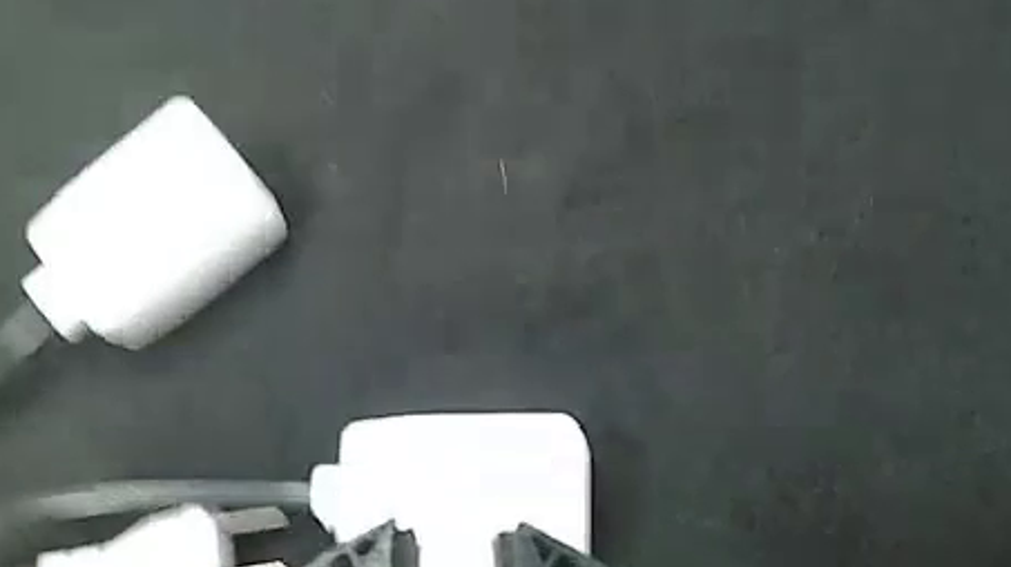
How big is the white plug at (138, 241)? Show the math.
True size ≈ 5.7 cm
Edges: (46, 315), (241, 159)
Apparent size = √((241 − 46)² + (315 − 159)²) = 250 px
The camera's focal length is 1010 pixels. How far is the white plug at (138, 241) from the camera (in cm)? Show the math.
Depth = focal length × true size ÷ apparent size = 1010 × 5.7 ÷ 250 = 23.0 cm
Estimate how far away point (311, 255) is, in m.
0.24
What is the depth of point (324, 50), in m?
0.25
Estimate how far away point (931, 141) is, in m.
0.22
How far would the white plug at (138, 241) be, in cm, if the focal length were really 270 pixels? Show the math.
Depth = focal length × true size ÷ apparent size = 270 × 5.7 ÷ 250 = 6.2 cm
